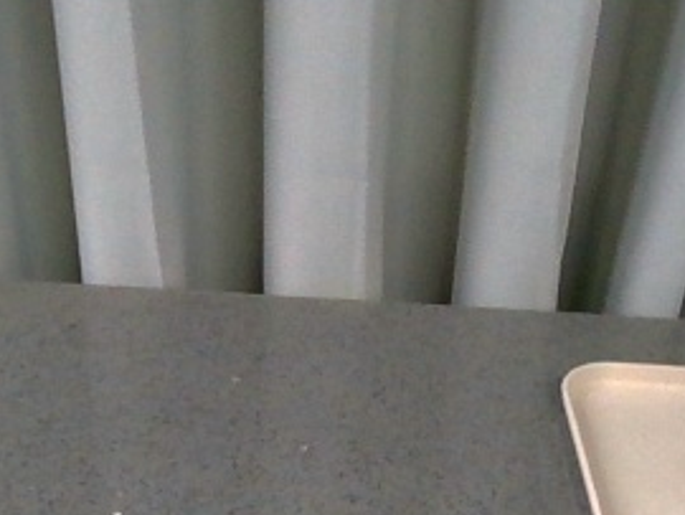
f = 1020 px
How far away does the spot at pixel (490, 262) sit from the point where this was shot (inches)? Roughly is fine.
The spot at pixel (490, 262) sits about 27 inches away.
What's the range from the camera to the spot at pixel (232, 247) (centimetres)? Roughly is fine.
Roughly 72 centimetres from the viewpoint.
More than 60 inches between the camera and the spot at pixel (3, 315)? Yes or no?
No
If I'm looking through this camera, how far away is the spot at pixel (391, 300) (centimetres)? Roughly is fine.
Roughly 71 centimetres from the viewpoint.
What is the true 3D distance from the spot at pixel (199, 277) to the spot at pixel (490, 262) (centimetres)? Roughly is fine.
That's roughly 20 centimetres.
